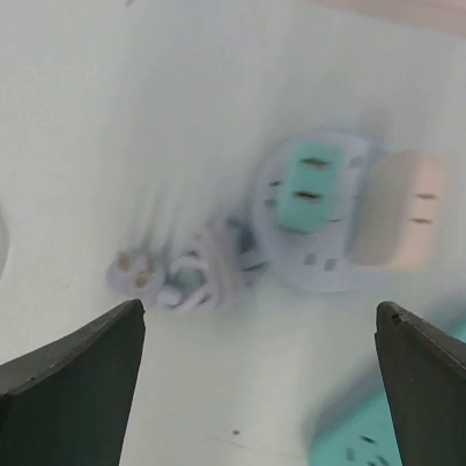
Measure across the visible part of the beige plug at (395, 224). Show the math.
True size ≈ 6.8 cm
Edge pixels: (387, 270), (410, 150)
Apparent size = sqrt((410 - 387)^2 + (270 - 150)^2) = 122 px
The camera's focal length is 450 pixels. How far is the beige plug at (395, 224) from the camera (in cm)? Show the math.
Depth = focal length * true size / apparent size = 450 * 6.8 / 122 = 25.1 cm
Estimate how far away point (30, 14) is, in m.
0.31
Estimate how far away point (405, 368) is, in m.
0.12
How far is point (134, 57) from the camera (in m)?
0.31
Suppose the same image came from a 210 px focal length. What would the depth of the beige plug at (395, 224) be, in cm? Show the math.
Depth = focal length * true size / apparent size = 210 * 6.8 / 122 = 11.7 cm
